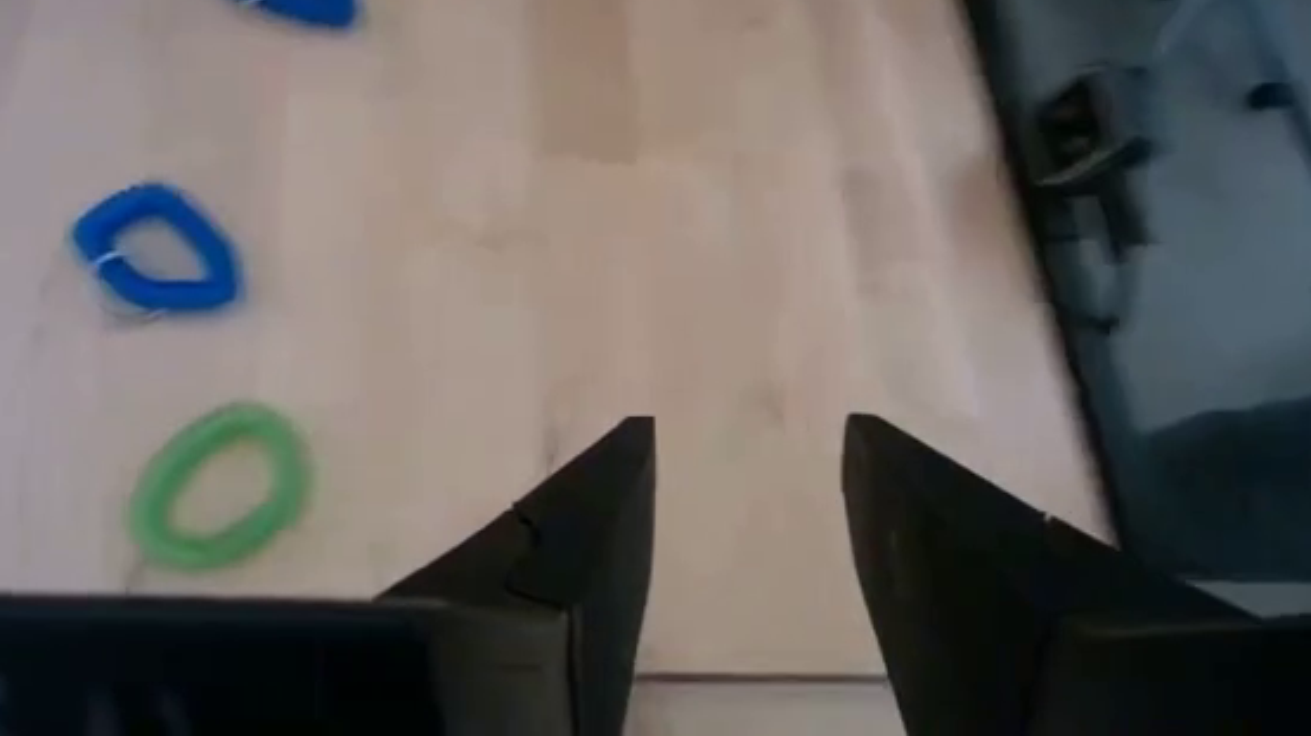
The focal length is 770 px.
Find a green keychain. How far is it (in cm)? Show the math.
Location: (242, 420)
Edge pixels: (179, 431), (257, 547)
Span in pixels = sqrt((257 - 179)^2 + (547 - 431)^2) = 140 px
Real span ≈ 4.5 cm
Depth = focal length * real span / span in pixels = 770 * 4.5 / 140 = 24.8 cm
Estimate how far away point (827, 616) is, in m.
0.278
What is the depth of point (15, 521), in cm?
22.7
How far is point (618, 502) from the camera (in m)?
0.083
